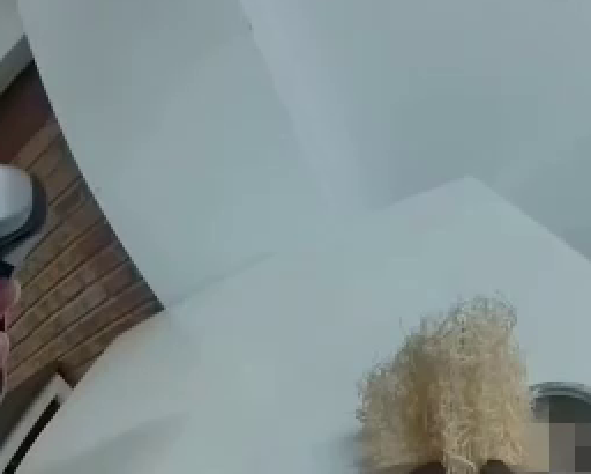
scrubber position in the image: 444,387
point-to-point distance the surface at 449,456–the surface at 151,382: 17 inches.
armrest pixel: No armrest in view.
